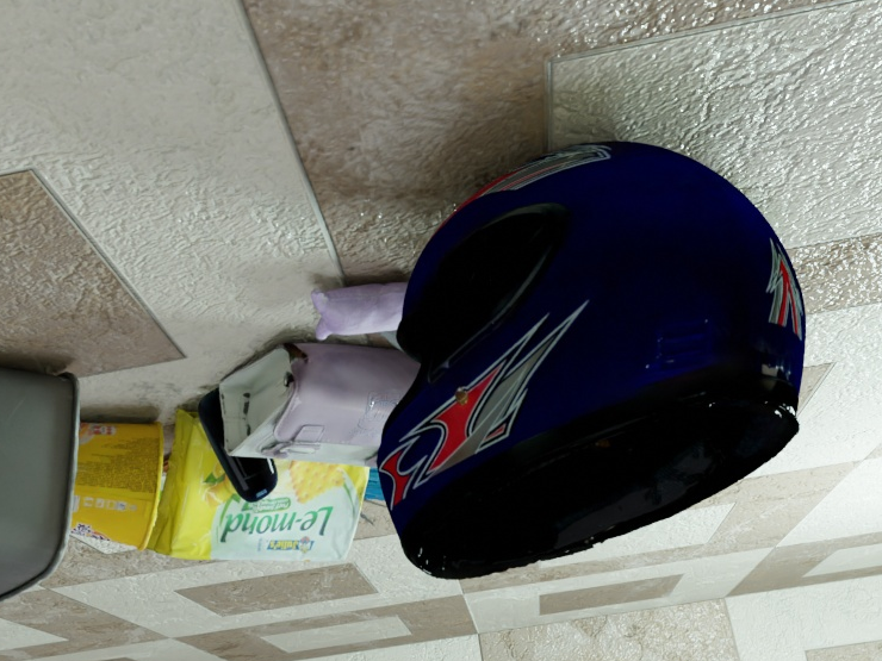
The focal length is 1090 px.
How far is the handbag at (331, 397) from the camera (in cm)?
106.1
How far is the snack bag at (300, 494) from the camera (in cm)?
118.6
